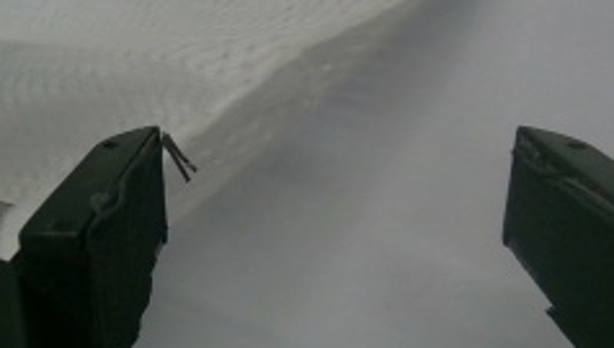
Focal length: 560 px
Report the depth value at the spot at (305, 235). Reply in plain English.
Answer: Seen from the camera, the spot at (305, 235) lies at a depth of 16.9 cm.
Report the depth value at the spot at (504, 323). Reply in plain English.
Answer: Seen from the camera, the spot at (504, 323) lies at a depth of 14.6 cm.
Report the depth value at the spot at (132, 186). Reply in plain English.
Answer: Seen from the camera, the spot at (132, 186) lies at a depth of 8.3 cm.
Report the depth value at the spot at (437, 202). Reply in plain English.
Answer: Seen from the camera, the spot at (437, 202) lies at a depth of 16.4 cm.
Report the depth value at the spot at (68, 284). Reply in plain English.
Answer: Seen from the camera, the spot at (68, 284) lies at a depth of 6.8 cm.
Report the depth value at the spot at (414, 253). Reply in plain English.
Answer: Seen from the camera, the spot at (414, 253) lies at a depth of 16.0 cm.
